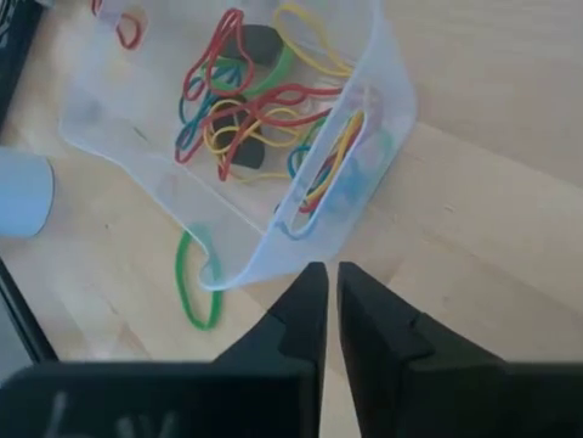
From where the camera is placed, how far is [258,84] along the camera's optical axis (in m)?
0.266

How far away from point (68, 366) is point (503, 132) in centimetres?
19.8

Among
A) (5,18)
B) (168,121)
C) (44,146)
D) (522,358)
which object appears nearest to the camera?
(522,358)

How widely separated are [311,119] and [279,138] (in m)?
0.025

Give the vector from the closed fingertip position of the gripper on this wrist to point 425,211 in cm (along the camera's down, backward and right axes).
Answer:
(-2.2, -9.0, 5.6)

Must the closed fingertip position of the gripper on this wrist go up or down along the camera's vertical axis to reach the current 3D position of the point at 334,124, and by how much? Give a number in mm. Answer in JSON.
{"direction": "up", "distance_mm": 54}

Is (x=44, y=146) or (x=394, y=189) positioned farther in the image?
(x=44, y=146)

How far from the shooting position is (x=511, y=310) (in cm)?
17.3

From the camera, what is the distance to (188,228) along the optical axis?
11.57 inches

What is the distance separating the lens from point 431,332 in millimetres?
66

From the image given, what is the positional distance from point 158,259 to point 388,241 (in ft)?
0.616

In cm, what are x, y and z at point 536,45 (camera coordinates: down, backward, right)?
(-8.0, -17.9, 11.4)

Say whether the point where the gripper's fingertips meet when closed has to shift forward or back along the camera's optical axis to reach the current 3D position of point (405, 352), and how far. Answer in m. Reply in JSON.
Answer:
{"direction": "back", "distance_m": 0.047}

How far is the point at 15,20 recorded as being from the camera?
18.88 inches

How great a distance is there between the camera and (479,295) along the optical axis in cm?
18.1

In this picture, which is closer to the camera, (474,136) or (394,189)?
(474,136)

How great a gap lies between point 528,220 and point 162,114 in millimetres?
279

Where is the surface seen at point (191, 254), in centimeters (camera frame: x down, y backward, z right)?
(2.6, -29.2, -7.4)

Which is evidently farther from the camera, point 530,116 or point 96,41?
point 96,41

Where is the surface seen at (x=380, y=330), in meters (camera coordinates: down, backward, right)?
(0.020, -0.072, 0.016)

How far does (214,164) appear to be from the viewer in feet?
0.943

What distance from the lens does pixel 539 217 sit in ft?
0.561

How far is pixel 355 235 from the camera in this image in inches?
8.65

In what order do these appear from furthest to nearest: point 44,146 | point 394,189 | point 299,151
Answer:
point 44,146 > point 299,151 > point 394,189

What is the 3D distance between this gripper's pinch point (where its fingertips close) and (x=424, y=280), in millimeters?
103

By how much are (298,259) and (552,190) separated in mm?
119

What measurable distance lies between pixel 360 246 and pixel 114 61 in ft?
1.029
